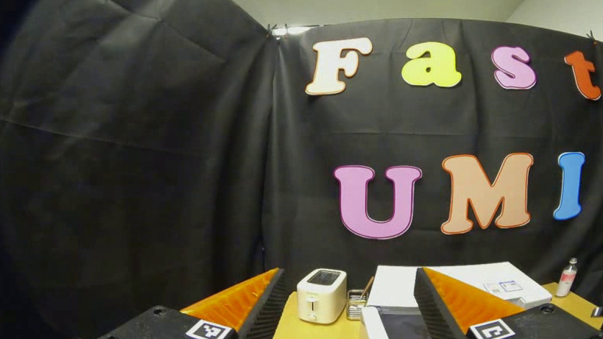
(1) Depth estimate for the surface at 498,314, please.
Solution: Its depth is about 6.8 cm.
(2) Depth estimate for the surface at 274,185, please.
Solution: Its depth is about 96.1 cm.
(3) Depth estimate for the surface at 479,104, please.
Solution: Its depth is about 68.8 cm.
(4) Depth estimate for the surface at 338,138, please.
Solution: Its depth is about 91.2 cm.
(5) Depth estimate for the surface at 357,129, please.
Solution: Its depth is about 88.6 cm.
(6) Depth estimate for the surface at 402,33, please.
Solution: Its depth is about 87.9 cm.
